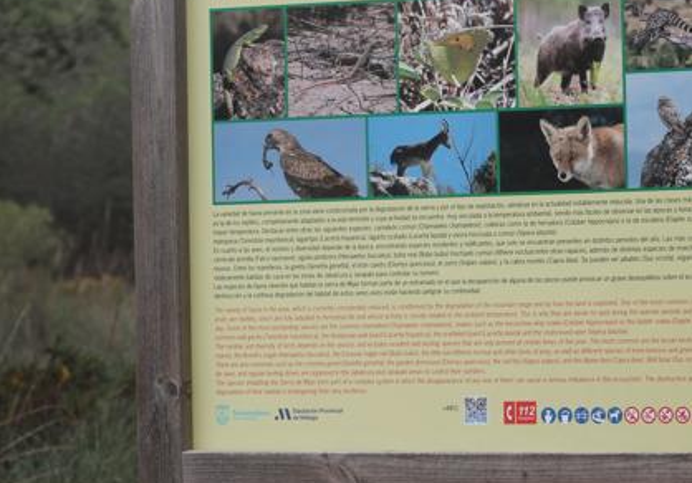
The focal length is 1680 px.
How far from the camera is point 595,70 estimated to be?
11.5ft

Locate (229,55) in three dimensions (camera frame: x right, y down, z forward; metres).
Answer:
(-0.26, -0.42, 3.77)

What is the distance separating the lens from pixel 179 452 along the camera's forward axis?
148 inches

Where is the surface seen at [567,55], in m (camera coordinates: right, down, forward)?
(0.46, -0.39, 3.49)

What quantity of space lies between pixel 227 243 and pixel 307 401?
15.5 inches

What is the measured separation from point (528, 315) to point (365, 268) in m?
0.37

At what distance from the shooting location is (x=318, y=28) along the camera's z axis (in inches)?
146

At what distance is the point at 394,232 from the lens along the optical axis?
11.8 ft

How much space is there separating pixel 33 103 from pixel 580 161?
749 inches

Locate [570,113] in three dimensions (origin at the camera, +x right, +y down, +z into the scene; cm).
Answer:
(47, -27, 350)

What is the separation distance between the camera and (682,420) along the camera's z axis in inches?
136

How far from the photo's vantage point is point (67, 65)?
1058 cm

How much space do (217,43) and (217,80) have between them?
82 mm

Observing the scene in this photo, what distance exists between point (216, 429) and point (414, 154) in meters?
0.76

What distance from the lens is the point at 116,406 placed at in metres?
7.01

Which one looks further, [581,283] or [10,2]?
[10,2]

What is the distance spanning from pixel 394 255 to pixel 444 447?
1.39 ft

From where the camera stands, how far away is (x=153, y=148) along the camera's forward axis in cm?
379

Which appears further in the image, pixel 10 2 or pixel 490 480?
pixel 10 2

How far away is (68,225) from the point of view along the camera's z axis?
891 inches
